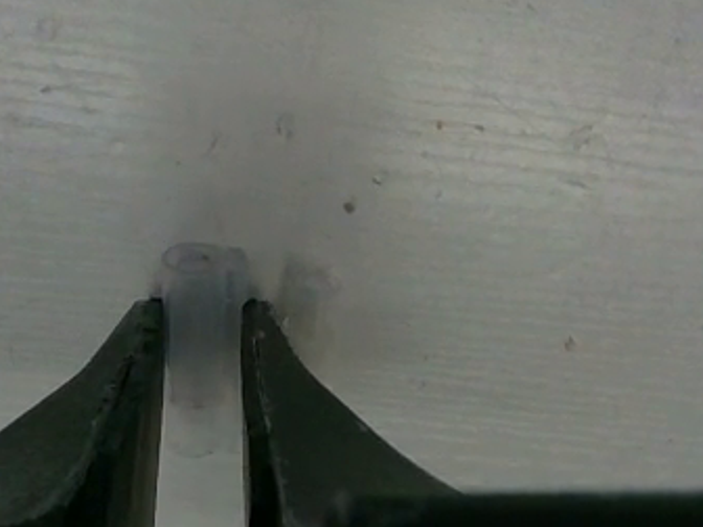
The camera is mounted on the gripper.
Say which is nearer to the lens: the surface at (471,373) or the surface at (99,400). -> Going with the surface at (99,400).
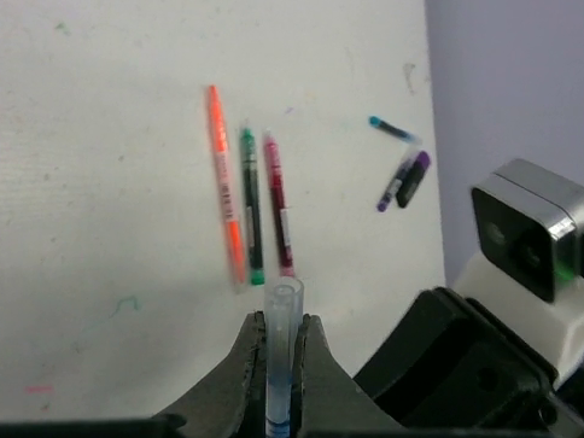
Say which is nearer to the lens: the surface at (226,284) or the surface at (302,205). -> Going with the surface at (226,284).
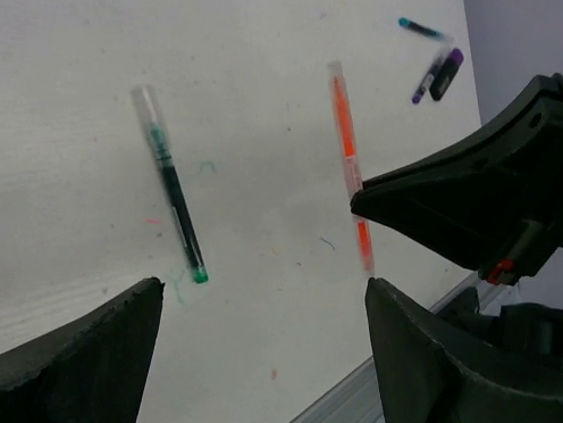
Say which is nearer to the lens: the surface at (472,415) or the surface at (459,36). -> Going with the surface at (472,415).
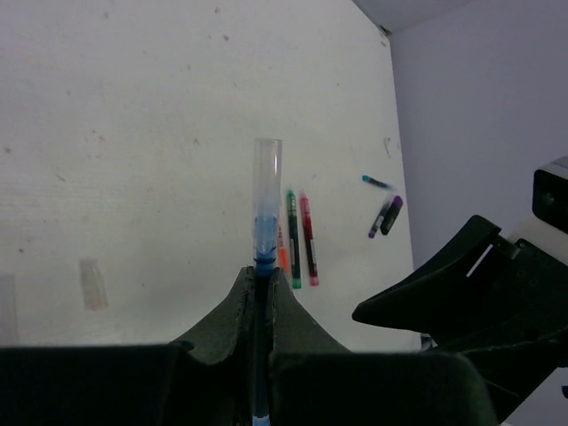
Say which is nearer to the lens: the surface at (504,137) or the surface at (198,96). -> Going with the surface at (198,96).
